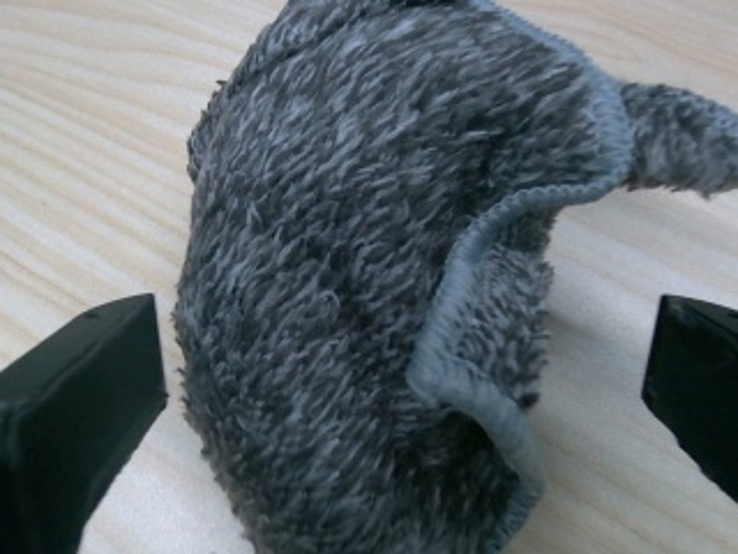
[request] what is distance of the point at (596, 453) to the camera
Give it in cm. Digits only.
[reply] 12
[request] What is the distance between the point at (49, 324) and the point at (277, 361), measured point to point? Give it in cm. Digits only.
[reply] 10
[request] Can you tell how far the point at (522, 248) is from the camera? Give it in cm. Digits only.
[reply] 9
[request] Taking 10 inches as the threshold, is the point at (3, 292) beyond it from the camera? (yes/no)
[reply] no
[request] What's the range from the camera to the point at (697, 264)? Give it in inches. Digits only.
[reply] 5
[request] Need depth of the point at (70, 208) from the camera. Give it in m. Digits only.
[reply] 0.16
